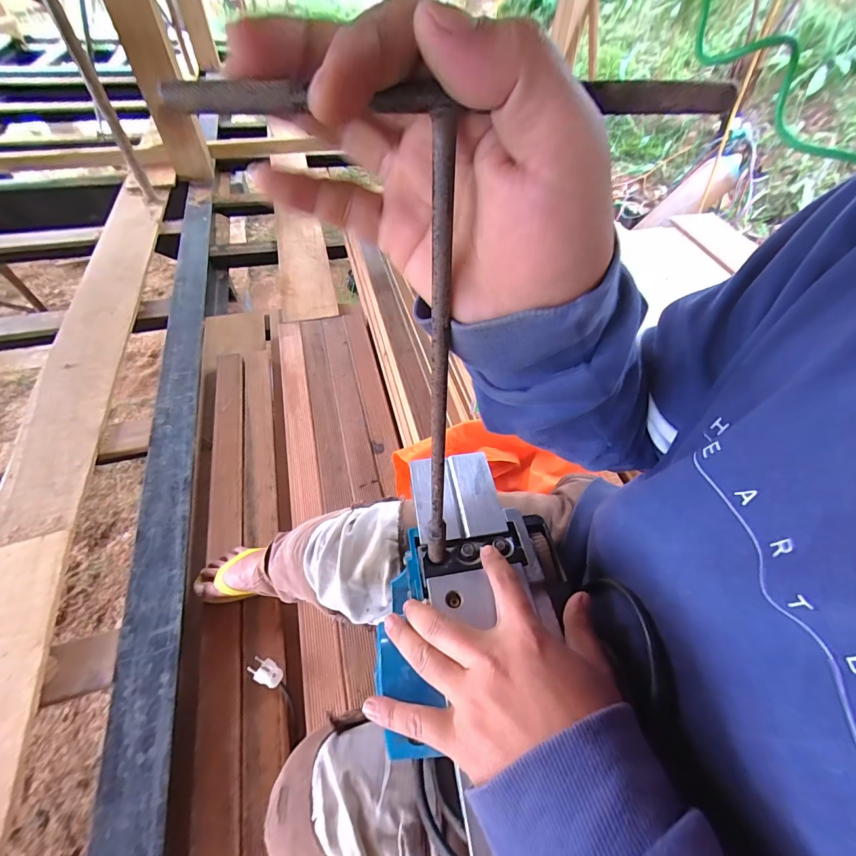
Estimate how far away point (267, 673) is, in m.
0.680
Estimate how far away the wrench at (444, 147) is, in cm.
20.9
